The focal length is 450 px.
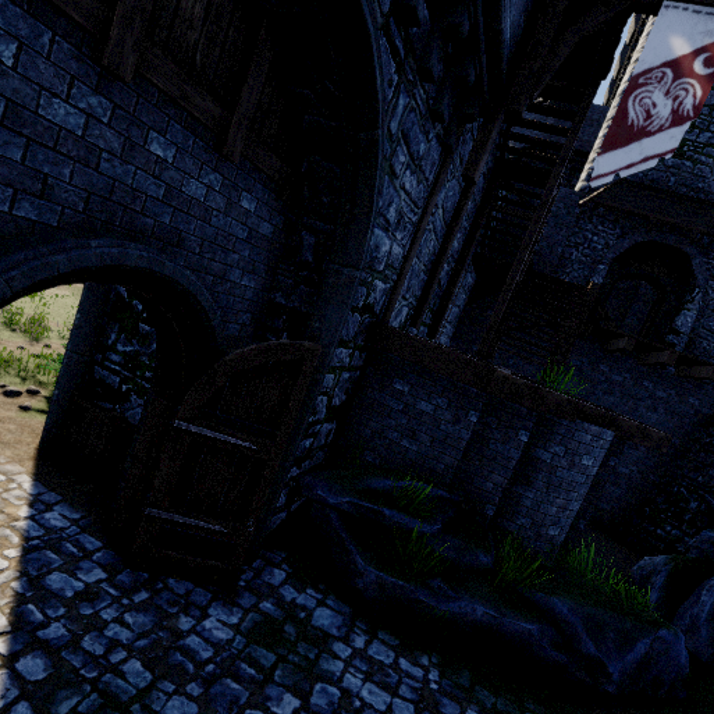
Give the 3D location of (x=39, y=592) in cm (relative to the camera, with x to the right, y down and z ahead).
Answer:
(-348, 259, 482)

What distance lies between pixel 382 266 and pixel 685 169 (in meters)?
14.7

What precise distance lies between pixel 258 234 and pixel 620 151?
5709 millimetres

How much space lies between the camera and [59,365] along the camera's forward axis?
10048mm

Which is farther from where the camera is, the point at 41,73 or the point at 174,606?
the point at 174,606

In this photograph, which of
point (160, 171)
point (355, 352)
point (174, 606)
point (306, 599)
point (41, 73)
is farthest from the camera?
point (355, 352)

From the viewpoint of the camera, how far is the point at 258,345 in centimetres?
535

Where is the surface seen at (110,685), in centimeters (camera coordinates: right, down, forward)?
(-233, 311, 410)

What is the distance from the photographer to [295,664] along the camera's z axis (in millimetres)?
4978

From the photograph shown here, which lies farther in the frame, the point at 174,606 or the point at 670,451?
the point at 670,451

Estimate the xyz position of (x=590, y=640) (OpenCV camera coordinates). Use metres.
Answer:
(3.30, 4.01, 6.05)

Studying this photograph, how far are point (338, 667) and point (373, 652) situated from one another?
0.56m

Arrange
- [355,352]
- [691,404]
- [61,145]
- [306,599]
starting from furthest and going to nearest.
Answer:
[691,404], [355,352], [306,599], [61,145]

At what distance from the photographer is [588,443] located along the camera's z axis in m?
8.07

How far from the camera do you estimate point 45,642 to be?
430cm

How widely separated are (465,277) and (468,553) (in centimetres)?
1009

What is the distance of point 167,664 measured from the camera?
14.8ft

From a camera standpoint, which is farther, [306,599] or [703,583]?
[703,583]

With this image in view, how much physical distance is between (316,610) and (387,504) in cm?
182

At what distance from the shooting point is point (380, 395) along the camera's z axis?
841 cm

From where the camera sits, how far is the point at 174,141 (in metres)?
4.11

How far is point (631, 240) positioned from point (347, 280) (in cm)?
1452

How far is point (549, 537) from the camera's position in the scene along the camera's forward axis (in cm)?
835
